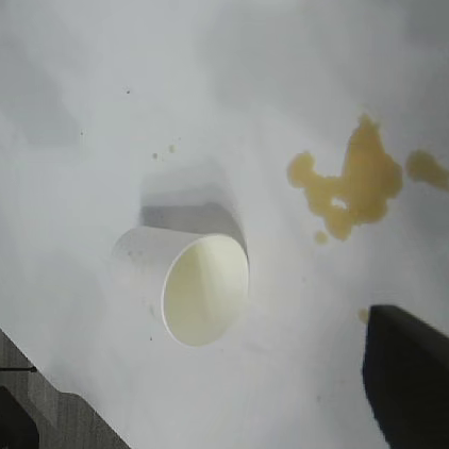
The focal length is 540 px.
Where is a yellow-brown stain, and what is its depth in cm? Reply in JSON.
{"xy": [370, 181], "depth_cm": 28.4}
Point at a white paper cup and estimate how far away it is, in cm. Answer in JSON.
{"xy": [188, 277], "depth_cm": 39.5}
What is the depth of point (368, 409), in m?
0.302
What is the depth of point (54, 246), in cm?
55.1
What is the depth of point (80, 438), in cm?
219.6
